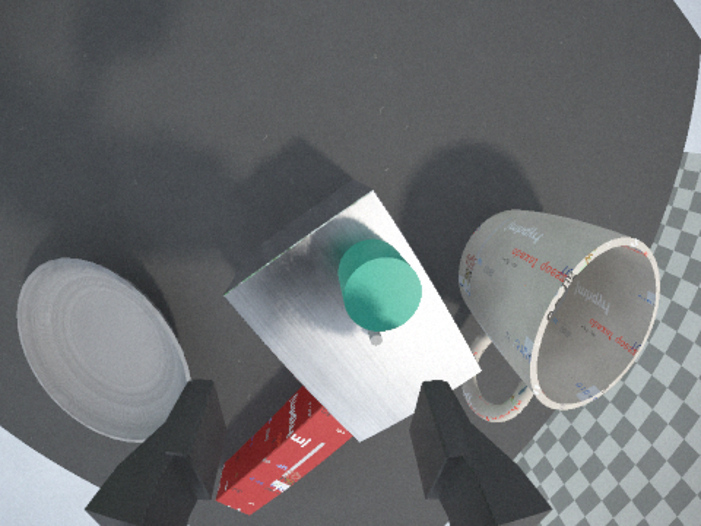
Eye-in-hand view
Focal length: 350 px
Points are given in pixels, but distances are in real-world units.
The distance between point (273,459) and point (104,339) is 5.9 inches.
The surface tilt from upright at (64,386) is 38 degrees.
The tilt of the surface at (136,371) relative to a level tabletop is 0 degrees.
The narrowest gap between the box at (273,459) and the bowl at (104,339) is 2.3 inches.
